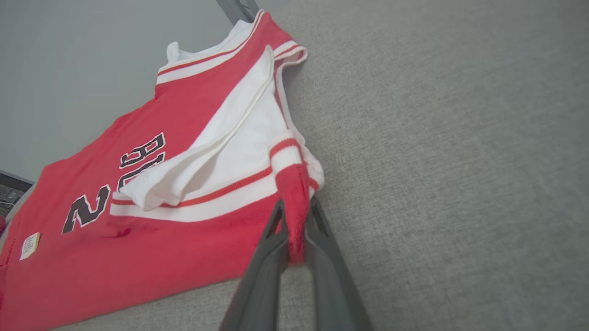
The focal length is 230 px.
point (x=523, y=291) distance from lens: 70 millimetres
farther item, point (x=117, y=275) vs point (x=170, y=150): point (x=170, y=150)
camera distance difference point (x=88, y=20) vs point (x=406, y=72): 337 millimetres
